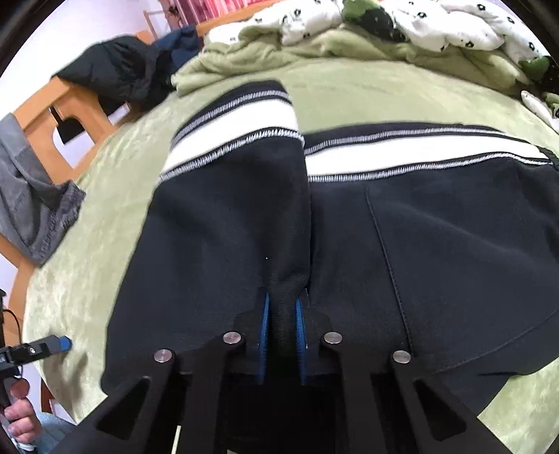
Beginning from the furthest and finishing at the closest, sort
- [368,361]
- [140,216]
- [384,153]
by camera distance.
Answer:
[140,216]
[384,153]
[368,361]

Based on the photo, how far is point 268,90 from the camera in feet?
0.50

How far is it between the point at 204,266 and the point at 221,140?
92 mm

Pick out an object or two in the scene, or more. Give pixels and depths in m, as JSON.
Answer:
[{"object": "black pants", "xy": [405, 222], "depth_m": 0.138}]

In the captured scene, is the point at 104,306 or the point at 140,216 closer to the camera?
the point at 104,306

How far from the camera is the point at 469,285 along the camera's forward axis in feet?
0.33

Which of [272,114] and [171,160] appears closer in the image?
[272,114]

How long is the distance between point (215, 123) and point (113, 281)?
20.9cm

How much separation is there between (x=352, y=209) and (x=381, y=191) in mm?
30

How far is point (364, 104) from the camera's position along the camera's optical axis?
0.954 ft

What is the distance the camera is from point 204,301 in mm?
122

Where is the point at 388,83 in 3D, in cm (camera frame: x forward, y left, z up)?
(33.3, -20.8, 28.1)

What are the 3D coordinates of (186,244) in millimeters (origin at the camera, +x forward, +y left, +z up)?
(150, 66, -12)

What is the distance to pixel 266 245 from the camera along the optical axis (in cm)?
12.8

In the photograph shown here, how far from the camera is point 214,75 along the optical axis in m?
0.59

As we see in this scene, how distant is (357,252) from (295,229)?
0.150 feet

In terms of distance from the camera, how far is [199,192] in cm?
15.9

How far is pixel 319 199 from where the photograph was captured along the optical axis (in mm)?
171
